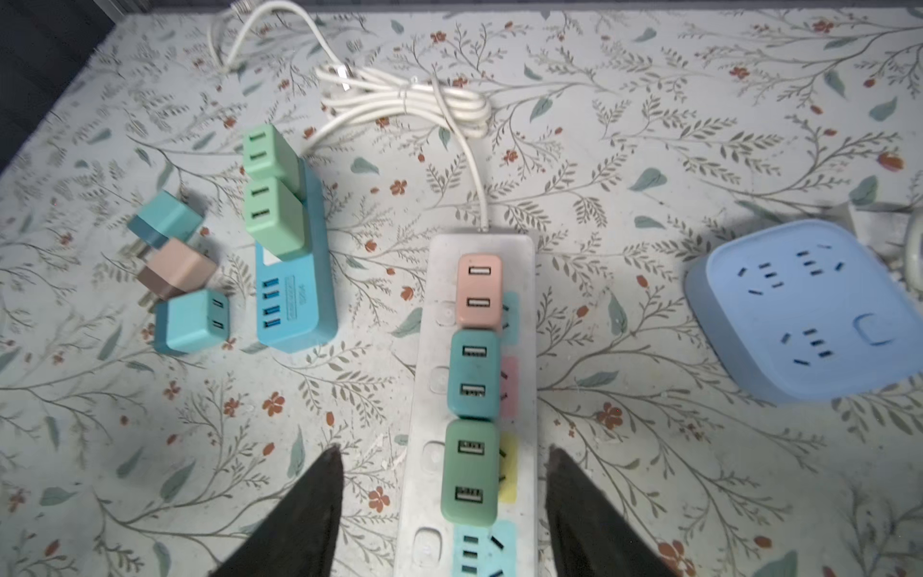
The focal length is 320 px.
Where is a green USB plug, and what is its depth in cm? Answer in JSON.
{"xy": [472, 437], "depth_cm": 15.4}
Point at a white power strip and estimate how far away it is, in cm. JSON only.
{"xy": [428, 556], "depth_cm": 17.7}
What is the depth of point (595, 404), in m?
0.219
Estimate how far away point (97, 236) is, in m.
0.337
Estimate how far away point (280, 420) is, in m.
0.245
